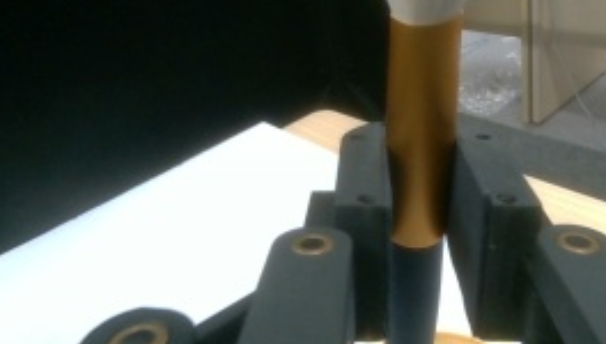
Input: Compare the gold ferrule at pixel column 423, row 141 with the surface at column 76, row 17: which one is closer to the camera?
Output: the gold ferrule at pixel column 423, row 141
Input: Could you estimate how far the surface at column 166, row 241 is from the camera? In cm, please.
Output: 49.3 centimetres
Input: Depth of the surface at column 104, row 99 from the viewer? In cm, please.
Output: 87.1 centimetres
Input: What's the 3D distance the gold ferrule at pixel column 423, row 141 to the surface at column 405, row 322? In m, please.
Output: 0.040 metres
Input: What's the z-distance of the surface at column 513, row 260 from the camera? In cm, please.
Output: 7.2 centimetres
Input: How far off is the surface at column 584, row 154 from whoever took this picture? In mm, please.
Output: 1561 millimetres
